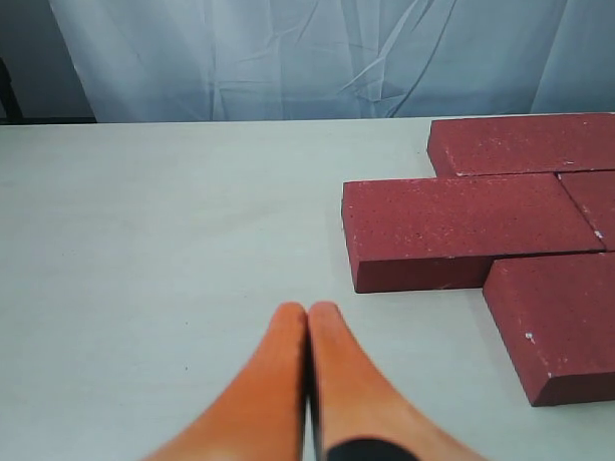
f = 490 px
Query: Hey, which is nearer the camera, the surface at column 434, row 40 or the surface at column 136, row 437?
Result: the surface at column 136, row 437
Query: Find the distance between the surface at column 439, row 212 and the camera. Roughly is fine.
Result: about 51 cm
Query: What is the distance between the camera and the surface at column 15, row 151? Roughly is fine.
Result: about 67 cm
